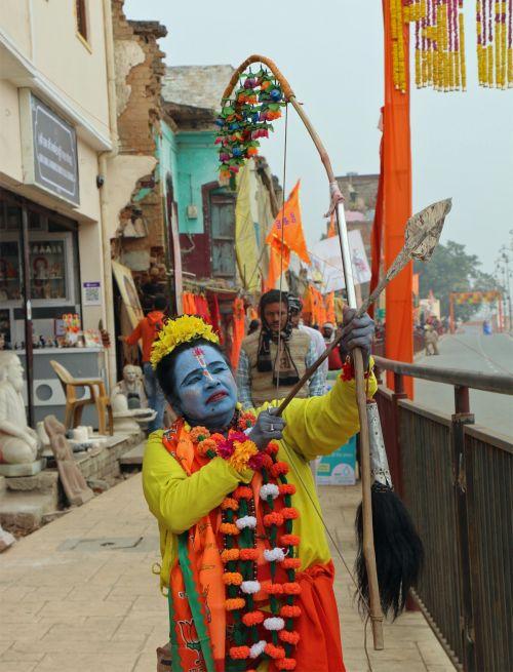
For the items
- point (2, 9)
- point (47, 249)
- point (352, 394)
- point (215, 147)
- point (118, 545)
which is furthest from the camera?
point (215, 147)

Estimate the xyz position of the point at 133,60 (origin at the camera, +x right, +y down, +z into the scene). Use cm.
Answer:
(-220, -496, 1631)

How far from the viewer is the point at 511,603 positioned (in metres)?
2.74

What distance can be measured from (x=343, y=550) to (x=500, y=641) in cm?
355

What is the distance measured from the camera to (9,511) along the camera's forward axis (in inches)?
305

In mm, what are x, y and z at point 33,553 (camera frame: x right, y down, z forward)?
(-1674, 1632, 6809)

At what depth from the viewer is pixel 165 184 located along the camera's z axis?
72.8 ft

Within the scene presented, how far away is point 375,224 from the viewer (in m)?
7.25

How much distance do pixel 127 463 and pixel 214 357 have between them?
8.73 m

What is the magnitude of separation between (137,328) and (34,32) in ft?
12.1

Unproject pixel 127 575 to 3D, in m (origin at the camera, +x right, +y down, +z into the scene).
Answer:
(-0.87, 1.61, 6.12)

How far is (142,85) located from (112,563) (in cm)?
1169

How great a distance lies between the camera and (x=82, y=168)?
1267 centimetres

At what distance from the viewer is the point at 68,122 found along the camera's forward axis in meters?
11.6

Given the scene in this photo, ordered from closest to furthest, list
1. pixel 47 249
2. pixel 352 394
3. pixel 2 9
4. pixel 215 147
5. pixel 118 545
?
pixel 352 394 < pixel 118 545 < pixel 2 9 < pixel 47 249 < pixel 215 147

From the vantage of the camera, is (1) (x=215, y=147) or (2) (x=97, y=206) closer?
(2) (x=97, y=206)

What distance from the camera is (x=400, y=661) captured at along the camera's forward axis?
4301 mm

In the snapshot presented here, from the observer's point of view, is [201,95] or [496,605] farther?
[201,95]

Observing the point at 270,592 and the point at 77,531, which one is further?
the point at 77,531

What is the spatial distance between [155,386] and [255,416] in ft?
29.3

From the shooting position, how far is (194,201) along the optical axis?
26906 millimetres

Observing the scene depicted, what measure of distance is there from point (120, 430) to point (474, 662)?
9499 millimetres

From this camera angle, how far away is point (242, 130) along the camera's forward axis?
3264 millimetres
